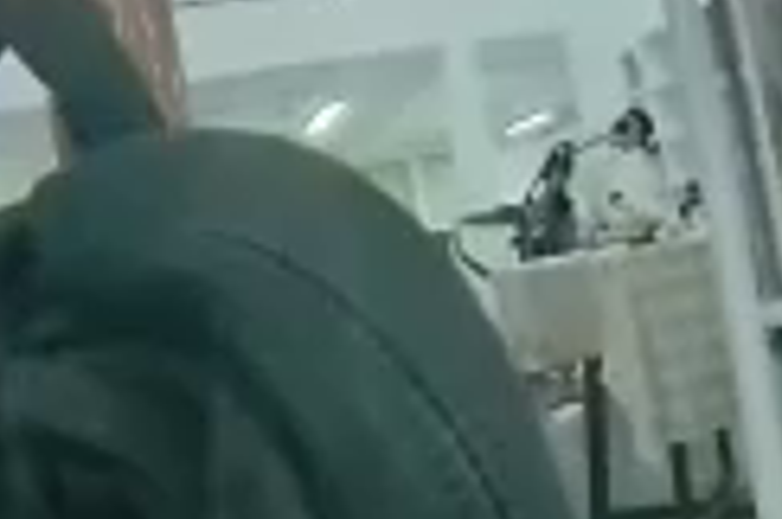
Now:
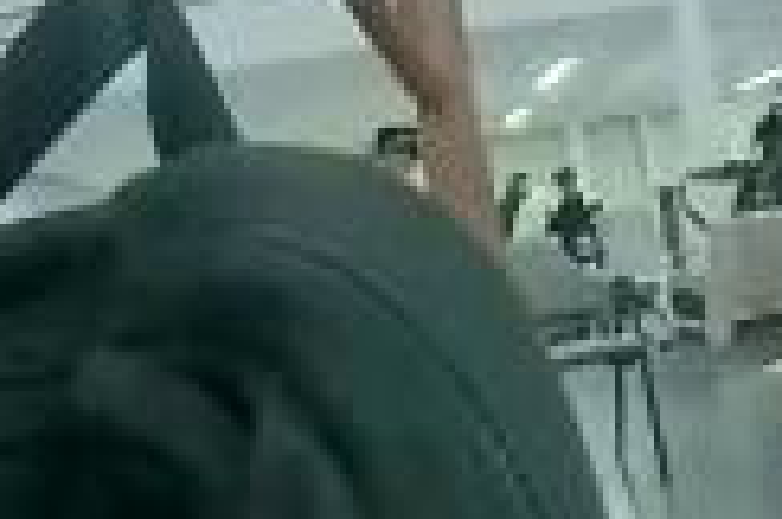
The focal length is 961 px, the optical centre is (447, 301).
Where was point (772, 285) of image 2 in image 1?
[565, 333]
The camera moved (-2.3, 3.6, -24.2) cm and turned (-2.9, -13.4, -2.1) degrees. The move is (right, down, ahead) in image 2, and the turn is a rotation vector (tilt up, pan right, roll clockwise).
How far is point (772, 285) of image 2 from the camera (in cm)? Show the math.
In image 1: (565, 333)
Lens distortion: too large to triangulate
Estimated depth ≈ 234.6 cm
